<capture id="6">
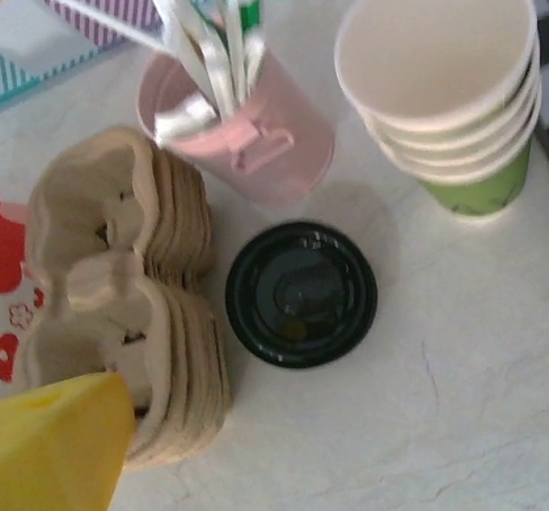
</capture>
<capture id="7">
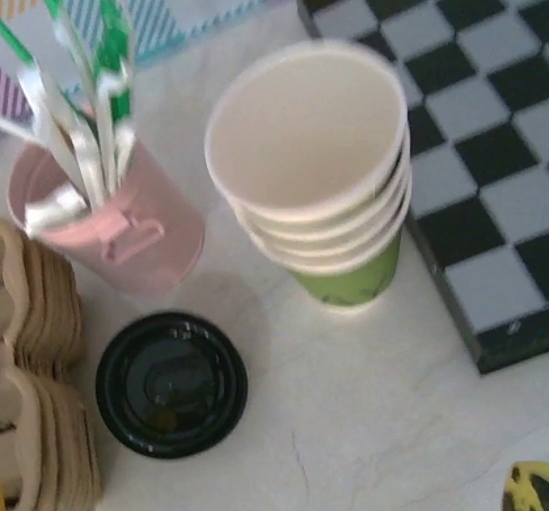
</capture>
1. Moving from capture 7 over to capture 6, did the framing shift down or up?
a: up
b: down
b
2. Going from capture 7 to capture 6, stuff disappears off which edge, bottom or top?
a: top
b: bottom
a
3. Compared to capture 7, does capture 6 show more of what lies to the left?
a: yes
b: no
a
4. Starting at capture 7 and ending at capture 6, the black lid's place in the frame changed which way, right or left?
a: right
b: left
a
